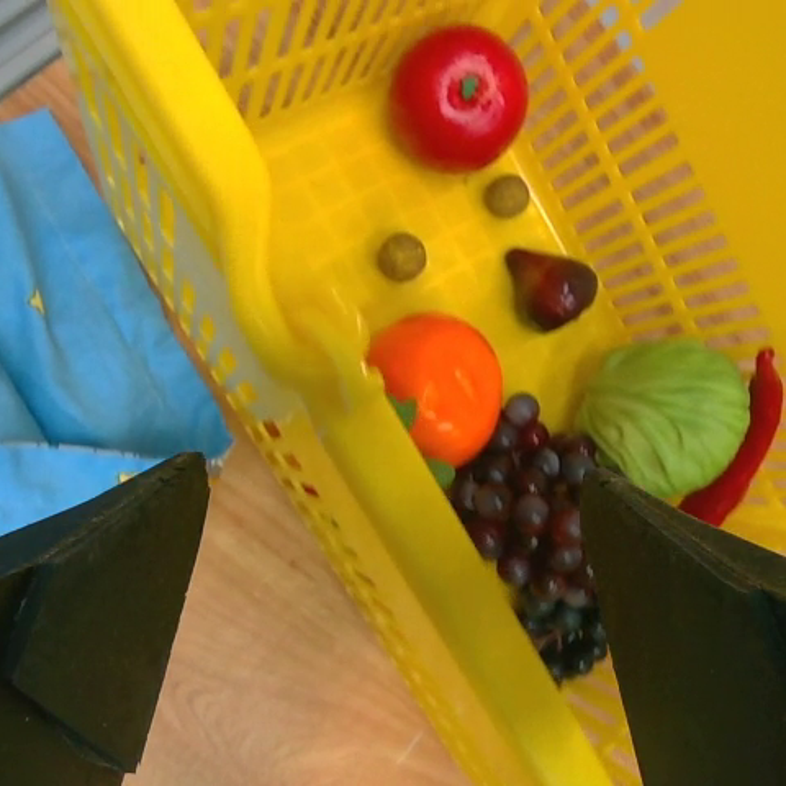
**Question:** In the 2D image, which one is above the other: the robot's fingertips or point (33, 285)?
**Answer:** In the 2D image, point (33, 285) is above the robot's fingertips.

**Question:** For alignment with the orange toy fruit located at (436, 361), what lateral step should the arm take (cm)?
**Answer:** 1.9 cm right to line up with the orange toy fruit located at (436, 361).

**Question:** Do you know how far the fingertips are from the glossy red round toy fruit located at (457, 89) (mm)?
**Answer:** The fingertips are 266 mm from the glossy red round toy fruit located at (457, 89).

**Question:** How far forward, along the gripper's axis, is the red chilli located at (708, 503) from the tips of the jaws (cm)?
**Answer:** Something like 13.8 cm.

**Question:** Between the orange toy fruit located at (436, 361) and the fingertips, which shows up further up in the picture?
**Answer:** The orange toy fruit located at (436, 361) is further up in the picture.

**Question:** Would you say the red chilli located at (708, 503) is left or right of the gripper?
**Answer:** Looks like right.

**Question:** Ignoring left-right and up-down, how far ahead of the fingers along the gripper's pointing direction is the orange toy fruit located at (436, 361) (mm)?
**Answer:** 142 mm or so.

